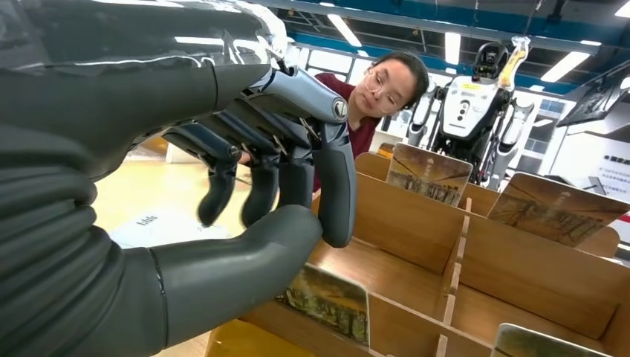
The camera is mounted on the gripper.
Estimate how far from the lens pixel (426, 267) is.
[1] 24.5 centimetres [2] 48.4 centimetres
Answer: [1] 24.5 centimetres
